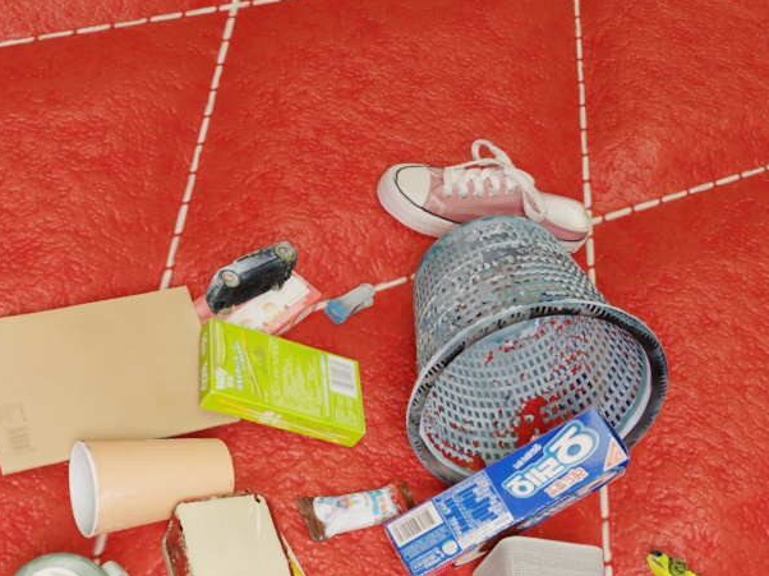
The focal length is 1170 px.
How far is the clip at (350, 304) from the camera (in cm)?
116.7
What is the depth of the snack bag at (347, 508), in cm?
101.9
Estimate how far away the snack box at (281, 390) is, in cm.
105.7
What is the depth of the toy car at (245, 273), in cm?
110.0
